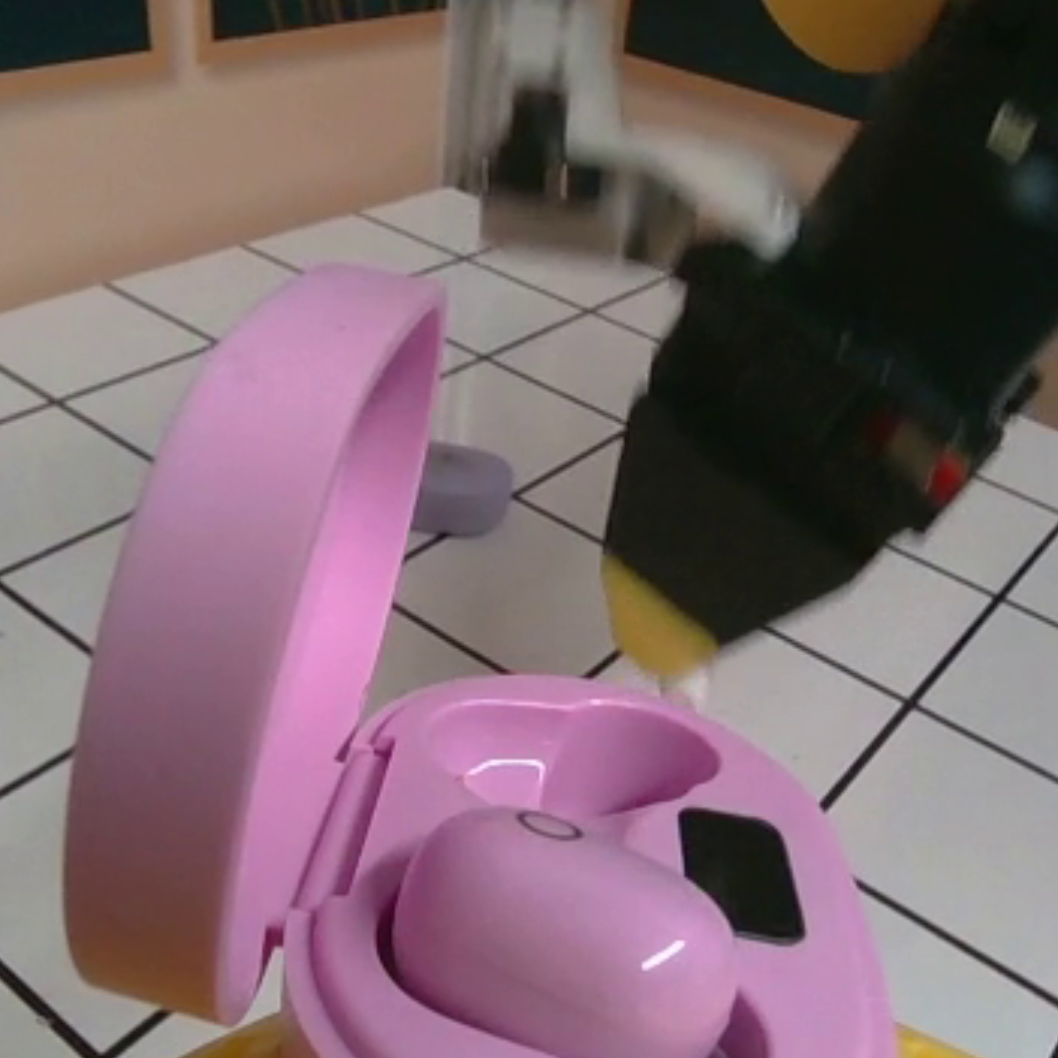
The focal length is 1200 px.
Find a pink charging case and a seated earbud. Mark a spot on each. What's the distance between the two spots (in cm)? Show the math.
Pink charging case: pixel (245, 824), depth ≈ 6.6 cm
Seated earbud: pixel (541, 935), depth ≈ 6.8 cm
Gap in the image plane ≈ 1.8 cm
Depth gap = 6.8 − 6.6 = 0.2 cm
Straight-line distance = √(gap in the image plane² + depth gap²) = √(1.8² + 0.2²) = 1.8 cm
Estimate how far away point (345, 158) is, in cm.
80.1
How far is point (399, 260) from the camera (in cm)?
74.6
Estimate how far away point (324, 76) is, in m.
0.755
